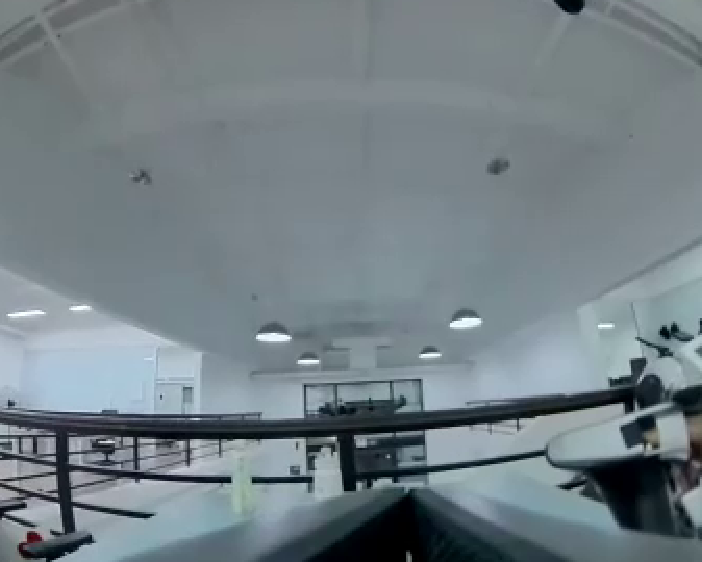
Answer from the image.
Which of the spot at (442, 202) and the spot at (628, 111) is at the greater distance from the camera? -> The spot at (442, 202).
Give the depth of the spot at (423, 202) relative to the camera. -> Roughly 4.12 m.
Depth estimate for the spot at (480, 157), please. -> Roughly 3.33 m.
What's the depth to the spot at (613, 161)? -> Roughly 2.85 m.
